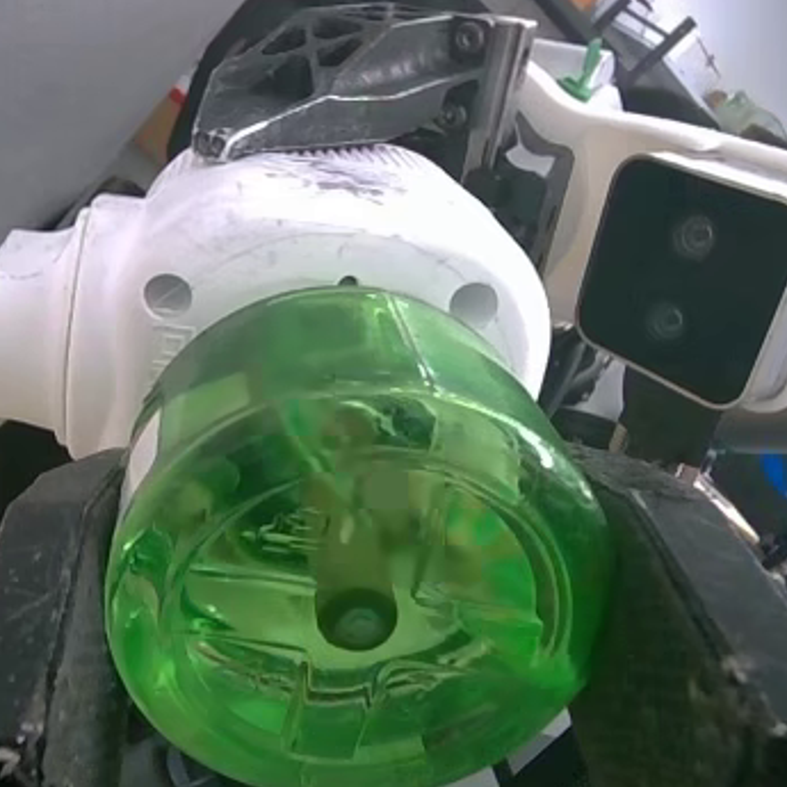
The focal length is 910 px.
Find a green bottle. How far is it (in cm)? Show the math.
Location: (361, 557)
Edge pixels: (122, 504), (605, 591)
Span in the image = sqrt((605 - 122)^2 + (591 - 504)^2) = 491 px
Physical span ≈ 4.0 cm
Distance from the camera = focal length * physical span / span in the image = 910 * 4.0 / 491 = 7.4 cm
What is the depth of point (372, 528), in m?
0.07
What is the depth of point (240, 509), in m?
0.07
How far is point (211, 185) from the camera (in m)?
0.11
